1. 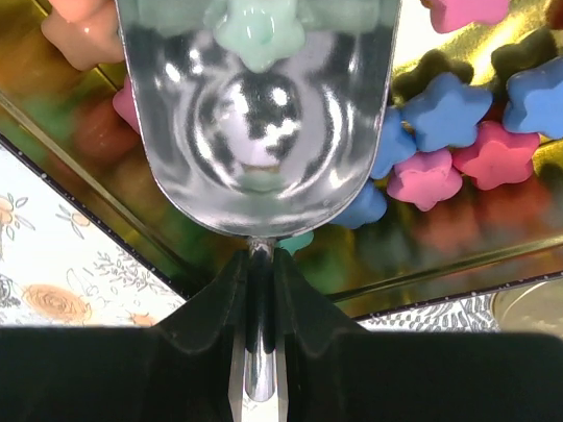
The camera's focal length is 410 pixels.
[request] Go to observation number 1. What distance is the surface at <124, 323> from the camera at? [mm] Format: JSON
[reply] {"result_mm": 255}
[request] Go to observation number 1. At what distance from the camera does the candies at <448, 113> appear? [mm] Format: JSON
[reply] {"result_mm": 115}
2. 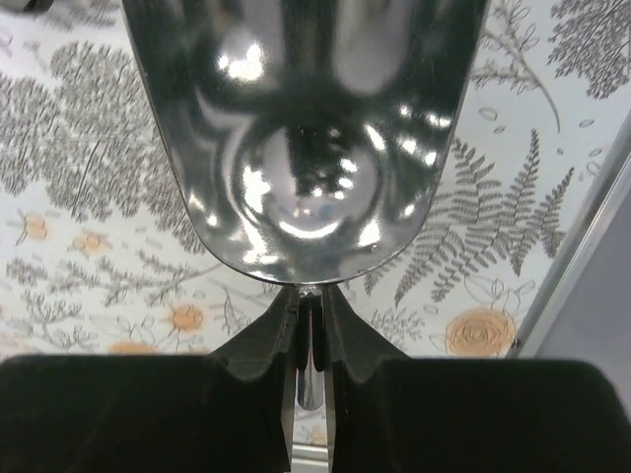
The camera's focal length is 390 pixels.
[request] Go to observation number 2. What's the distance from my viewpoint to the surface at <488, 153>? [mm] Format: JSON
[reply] {"result_mm": 177}
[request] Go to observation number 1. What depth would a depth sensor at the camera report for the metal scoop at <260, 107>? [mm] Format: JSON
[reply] {"result_mm": 106}
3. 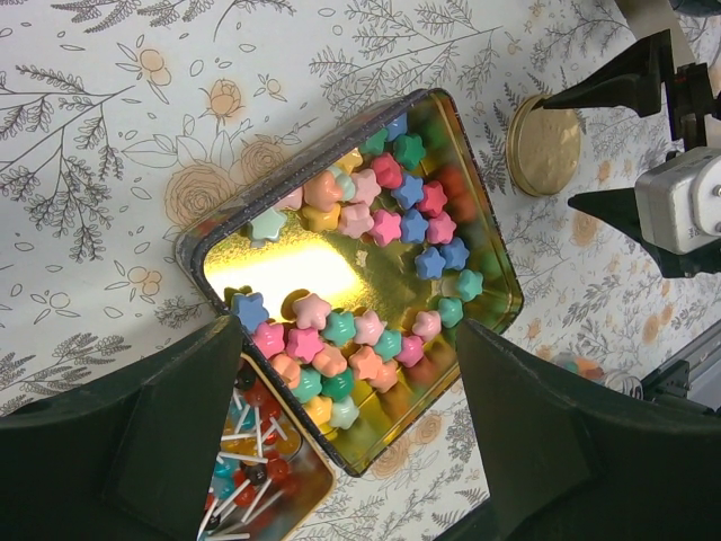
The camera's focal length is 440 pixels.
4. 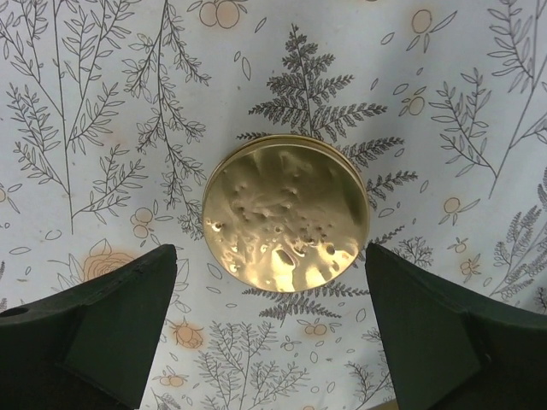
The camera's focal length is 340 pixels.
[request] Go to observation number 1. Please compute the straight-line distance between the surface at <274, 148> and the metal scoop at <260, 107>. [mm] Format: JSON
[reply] {"result_mm": 11}
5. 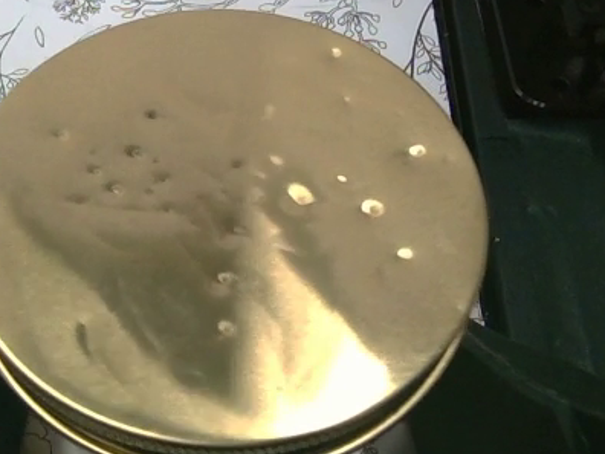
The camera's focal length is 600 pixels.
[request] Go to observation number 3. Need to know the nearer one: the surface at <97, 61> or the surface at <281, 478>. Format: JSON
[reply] {"result": "surface at <97, 61>"}
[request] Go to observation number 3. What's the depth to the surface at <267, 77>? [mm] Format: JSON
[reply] {"result_mm": 246}
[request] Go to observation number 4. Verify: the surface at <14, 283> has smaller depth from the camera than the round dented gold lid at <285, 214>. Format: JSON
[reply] {"result": false}
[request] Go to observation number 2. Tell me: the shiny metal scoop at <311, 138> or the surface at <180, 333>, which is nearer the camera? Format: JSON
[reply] {"result": "shiny metal scoop at <311, 138>"}
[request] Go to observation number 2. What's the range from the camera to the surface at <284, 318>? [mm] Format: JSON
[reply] {"result_mm": 104}
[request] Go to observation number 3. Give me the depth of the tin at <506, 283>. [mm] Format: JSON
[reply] {"result_mm": 317}
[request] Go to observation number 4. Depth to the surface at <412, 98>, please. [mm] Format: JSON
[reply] {"result_mm": 149}
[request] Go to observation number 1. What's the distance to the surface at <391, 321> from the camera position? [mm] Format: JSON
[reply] {"result_mm": 228}
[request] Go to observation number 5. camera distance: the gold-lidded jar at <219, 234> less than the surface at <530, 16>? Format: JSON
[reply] {"result": true}
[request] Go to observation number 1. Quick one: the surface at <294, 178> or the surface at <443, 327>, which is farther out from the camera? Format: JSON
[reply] {"result": "surface at <443, 327>"}
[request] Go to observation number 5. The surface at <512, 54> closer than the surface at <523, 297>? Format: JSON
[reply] {"result": false}
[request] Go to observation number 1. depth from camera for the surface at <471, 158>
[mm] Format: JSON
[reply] {"result_mm": 125}
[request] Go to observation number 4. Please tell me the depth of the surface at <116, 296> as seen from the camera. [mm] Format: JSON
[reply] {"result_mm": 92}
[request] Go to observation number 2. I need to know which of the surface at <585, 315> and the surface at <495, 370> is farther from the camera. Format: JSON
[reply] {"result": "surface at <585, 315>"}
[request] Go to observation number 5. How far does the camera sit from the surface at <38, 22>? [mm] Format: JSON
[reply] {"result_mm": 176}
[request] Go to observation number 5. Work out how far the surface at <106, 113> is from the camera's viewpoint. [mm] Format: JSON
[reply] {"result_mm": 95}
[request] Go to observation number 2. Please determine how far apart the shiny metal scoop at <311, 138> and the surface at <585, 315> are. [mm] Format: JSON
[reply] {"result_mm": 206}
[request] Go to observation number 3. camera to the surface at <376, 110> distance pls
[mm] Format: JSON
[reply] {"result_mm": 252}
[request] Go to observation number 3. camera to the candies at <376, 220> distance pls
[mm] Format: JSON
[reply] {"result_mm": 281}
